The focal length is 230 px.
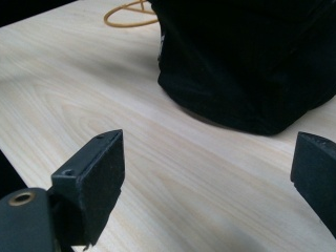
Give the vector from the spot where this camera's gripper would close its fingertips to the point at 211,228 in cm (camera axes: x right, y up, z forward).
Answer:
(0.8, -5.3, 2.0)

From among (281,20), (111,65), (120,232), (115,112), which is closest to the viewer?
(281,20)

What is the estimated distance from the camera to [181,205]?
0.15m

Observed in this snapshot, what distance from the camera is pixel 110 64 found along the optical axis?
1.037ft

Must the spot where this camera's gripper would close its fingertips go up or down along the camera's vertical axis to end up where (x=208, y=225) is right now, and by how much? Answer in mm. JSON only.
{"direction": "down", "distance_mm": 52}

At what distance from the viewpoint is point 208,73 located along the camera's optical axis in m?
0.17

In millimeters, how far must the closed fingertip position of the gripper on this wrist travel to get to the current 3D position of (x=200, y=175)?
56

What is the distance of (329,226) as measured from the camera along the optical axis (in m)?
0.07

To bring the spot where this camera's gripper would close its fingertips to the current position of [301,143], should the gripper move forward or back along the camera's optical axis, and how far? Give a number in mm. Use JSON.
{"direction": "back", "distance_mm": 22}

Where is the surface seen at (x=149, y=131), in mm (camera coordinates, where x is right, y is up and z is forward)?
(-16, -5, 203)

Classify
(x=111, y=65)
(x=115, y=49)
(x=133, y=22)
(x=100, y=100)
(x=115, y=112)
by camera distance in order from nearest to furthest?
1. (x=115, y=112)
2. (x=100, y=100)
3. (x=111, y=65)
4. (x=115, y=49)
5. (x=133, y=22)

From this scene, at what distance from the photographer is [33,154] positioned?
0.21 metres

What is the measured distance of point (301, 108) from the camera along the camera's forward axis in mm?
164

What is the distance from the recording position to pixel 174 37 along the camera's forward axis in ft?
0.58

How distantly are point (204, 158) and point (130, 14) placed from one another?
409 mm

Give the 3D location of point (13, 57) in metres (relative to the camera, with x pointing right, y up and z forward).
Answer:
(-0.261, 0.117, 0.405)

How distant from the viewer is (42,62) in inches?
14.38

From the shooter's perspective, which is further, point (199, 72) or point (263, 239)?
point (199, 72)

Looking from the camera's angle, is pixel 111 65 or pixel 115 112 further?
pixel 111 65

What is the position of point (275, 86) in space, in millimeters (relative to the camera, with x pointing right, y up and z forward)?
(72, 26, 147)

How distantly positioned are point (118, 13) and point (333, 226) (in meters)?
0.53

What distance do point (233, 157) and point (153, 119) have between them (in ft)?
0.28

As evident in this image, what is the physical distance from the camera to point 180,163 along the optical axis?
0.17 m

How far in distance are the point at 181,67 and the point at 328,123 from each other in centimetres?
12.7

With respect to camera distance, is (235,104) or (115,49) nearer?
(235,104)

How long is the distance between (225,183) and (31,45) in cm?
44.6

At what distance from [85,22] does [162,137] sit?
0.40 meters
